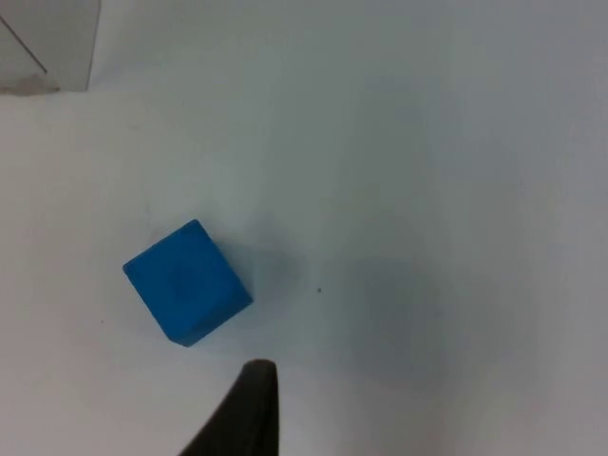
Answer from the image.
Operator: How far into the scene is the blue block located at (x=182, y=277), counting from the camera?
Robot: ~12.3 inches
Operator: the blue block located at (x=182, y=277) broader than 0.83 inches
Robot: Yes
